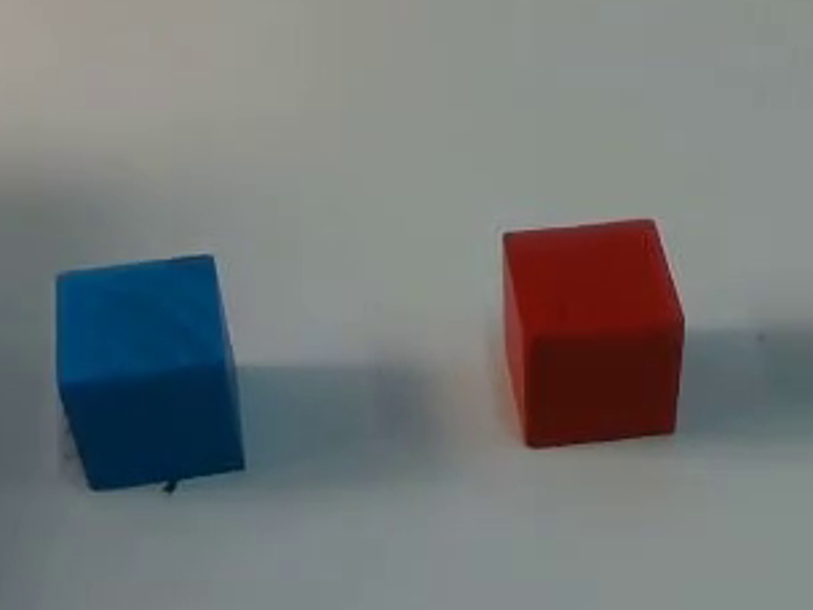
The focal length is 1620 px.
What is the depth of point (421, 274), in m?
0.577
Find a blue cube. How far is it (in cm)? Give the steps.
Pixel: (145, 370)
Edge pixels: (132, 263), (160, 483)
Apparent size = √((160 − 132)² + (483 − 263)²) = 222 px
Real size ≈ 6.9 cm
Distance from the camera = focal length × real size / apparent size = 1620 × 6.9 / 222 = 50.4 cm
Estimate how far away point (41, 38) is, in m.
0.680
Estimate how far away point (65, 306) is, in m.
0.496
